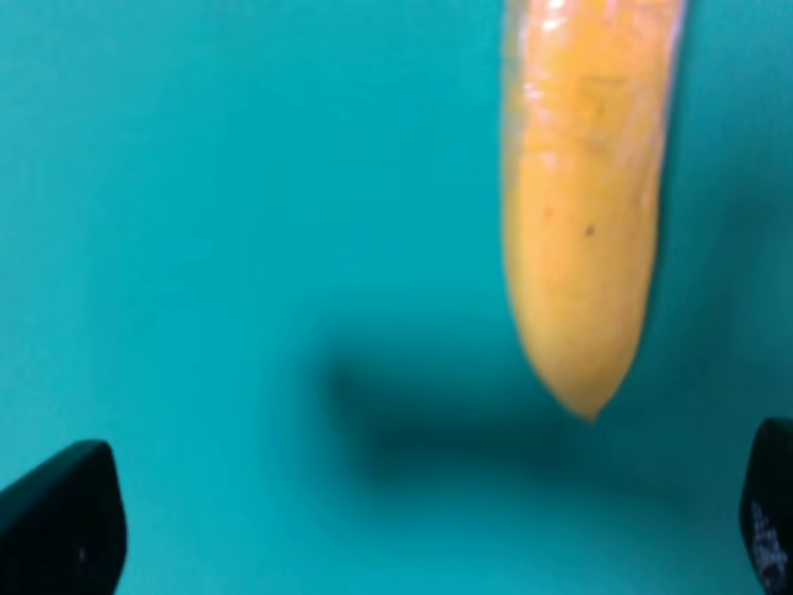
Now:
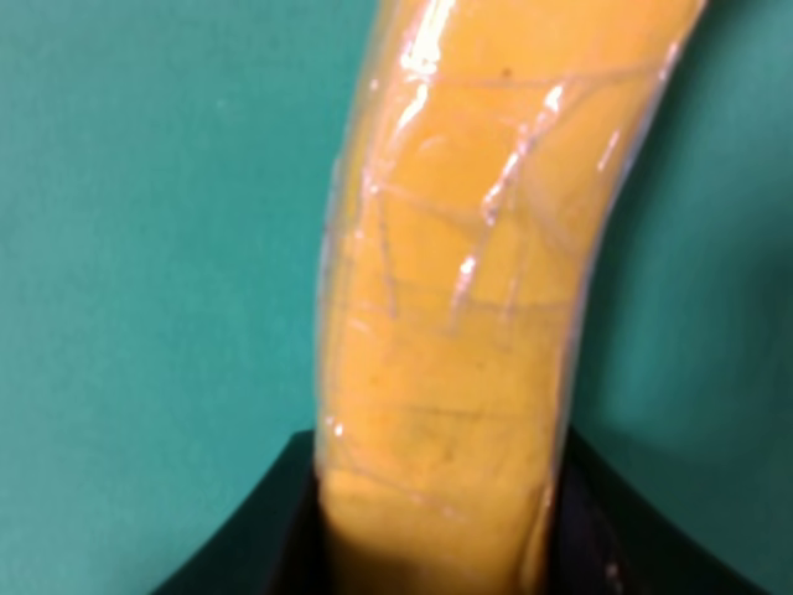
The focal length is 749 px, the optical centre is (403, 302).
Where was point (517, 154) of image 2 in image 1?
out of view
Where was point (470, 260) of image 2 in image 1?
out of view
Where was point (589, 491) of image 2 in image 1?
on the gripper
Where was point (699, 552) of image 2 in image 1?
on the gripper
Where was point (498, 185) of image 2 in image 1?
out of view
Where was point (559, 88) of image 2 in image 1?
out of view
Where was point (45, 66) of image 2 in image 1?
out of view
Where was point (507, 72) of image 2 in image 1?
out of view
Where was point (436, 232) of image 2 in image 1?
out of view
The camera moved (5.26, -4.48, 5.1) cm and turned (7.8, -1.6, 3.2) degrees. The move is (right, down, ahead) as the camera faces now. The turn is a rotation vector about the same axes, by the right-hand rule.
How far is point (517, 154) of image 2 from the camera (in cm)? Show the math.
Match in image 1: out of view, so can't triangulate
Estimated depth ≈ 8.8 cm
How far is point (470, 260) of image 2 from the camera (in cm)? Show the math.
Match in image 1: out of view, so can't triangulate
Estimated depth ≈ 8.9 cm
